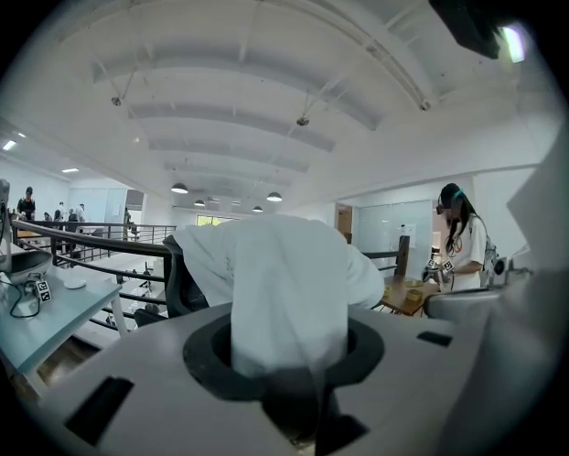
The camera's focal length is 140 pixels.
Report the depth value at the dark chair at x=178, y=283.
Roughly 0.7 ft.
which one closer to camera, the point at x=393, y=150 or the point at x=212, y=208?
The point at x=393, y=150 is closer to the camera.
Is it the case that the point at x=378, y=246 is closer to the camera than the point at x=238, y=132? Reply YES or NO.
NO.
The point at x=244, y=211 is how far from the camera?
The depth is 24.4 ft.
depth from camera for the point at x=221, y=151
Approximately 13.2 ft.
